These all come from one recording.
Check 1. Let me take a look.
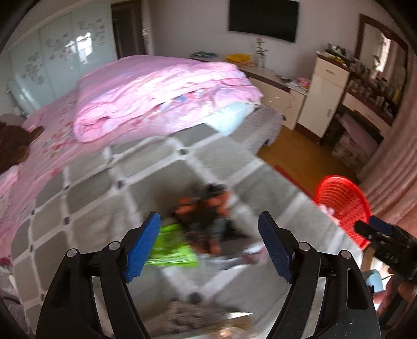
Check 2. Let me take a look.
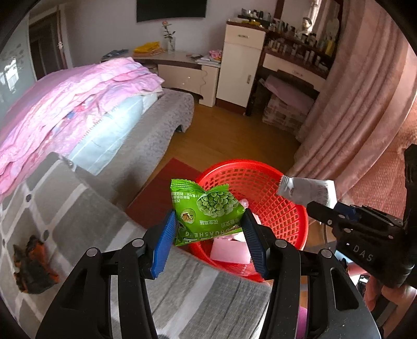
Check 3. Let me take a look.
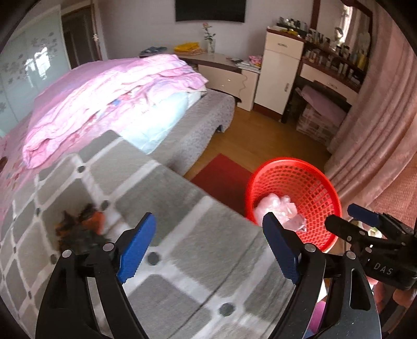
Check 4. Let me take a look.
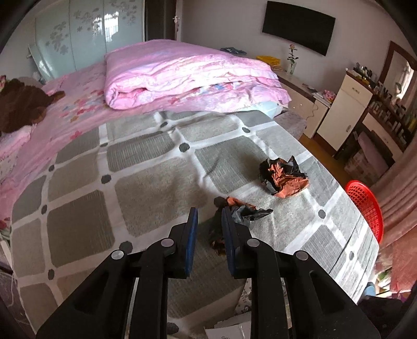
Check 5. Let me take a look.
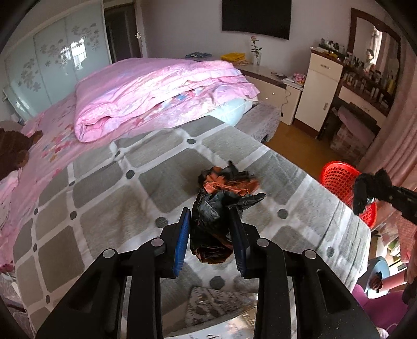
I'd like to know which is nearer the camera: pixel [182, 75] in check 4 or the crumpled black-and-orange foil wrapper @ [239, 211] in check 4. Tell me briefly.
Going with the crumpled black-and-orange foil wrapper @ [239, 211] in check 4.
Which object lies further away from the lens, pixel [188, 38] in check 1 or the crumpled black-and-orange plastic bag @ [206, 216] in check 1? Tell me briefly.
Pixel [188, 38] in check 1 is the more distant one.
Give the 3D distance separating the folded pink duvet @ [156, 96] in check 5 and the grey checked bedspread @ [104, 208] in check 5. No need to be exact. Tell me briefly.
Estimated: 24 inches.
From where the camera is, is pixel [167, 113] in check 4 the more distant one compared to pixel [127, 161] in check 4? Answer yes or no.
yes
